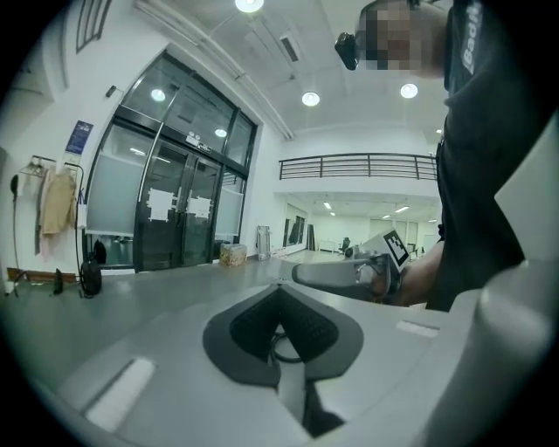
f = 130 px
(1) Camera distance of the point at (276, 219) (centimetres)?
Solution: about 499.3 cm
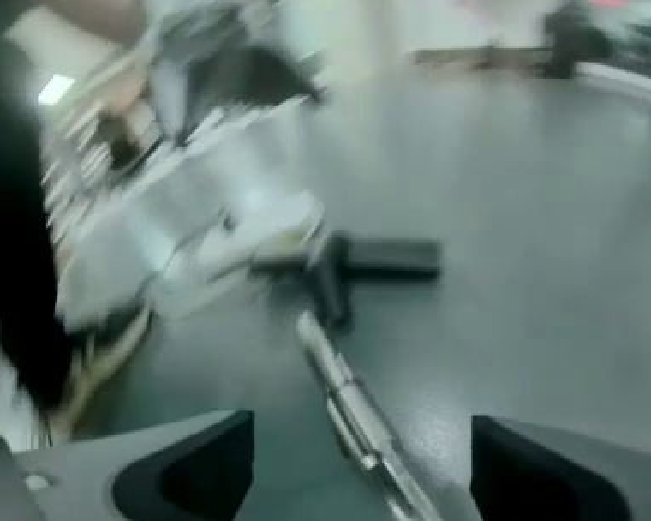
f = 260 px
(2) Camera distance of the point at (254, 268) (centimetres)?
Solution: about 38.1 cm
